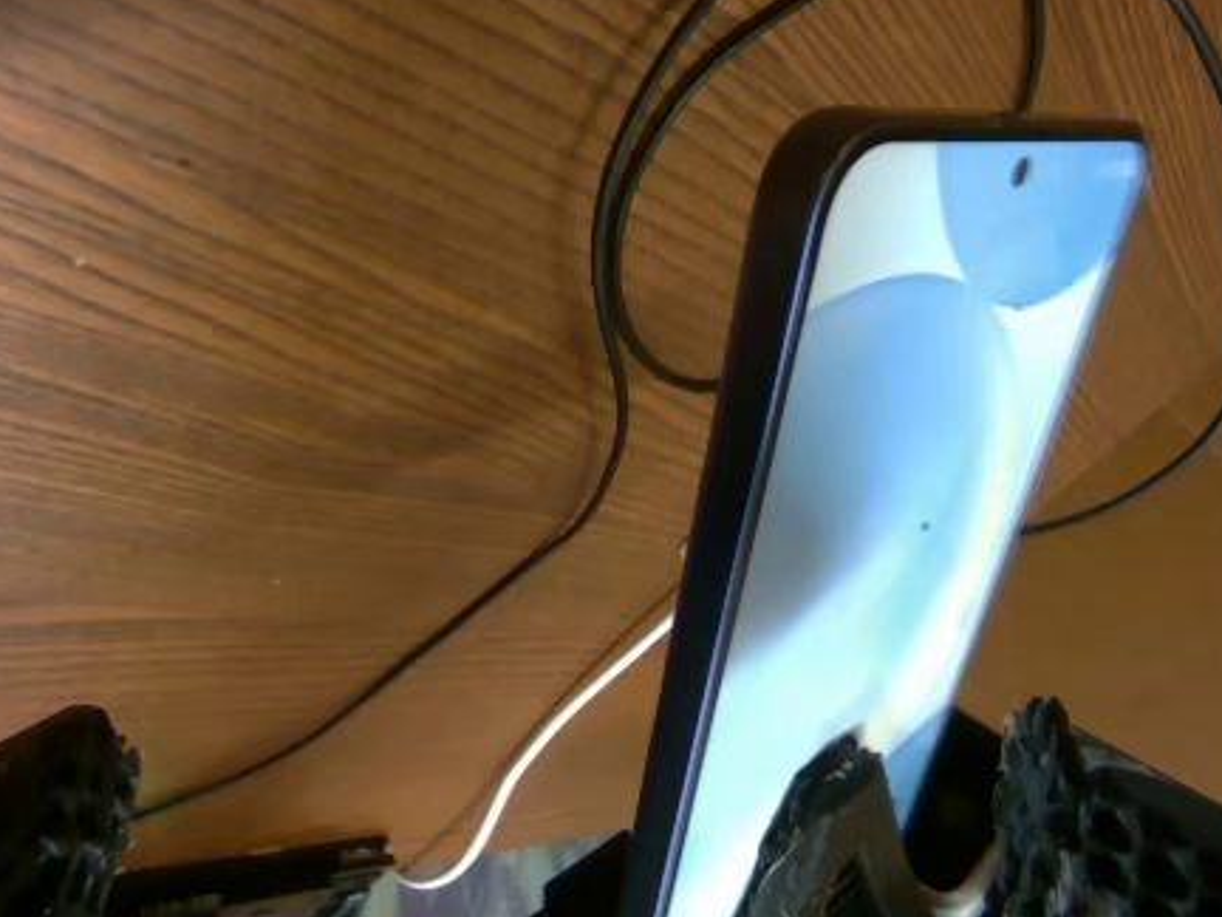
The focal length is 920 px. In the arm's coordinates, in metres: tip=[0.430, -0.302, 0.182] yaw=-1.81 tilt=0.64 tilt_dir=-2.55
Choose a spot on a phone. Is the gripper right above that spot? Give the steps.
Phone: at (934, 222)
Spot straight below the gripper: (169, 11)
Gap right in the image: about 0.056 m
Gap up in the image: about 0.034 m, after correcting for the viewing angle (in raw pixels, the point is below the landing spot)
Image right, in the arm's axes = (cos(yaw), sin(yaw)) = (cos(-1.81), sin(-1.81)) = (-0.237, -0.972)
Image up, in the arm's axes = (-sin(yaw), cos(yaw)) = (0.972, -0.237)
Move = gap right * image right + gap up * image up = 0.056 * (-0.237, -0.972) + 0.034 * (0.972, -0.237) = (0.020, -0.062) m
New position = tip + move = (0.430, -0.302) + (0.020, -0.062) = (0.450, -0.364) m
Distance to move = sqrt(0.020^2 + (-0.062)^2) = 0.065 m
Lined up (within 0.02 m)? 0.065 >= 0.02, so no
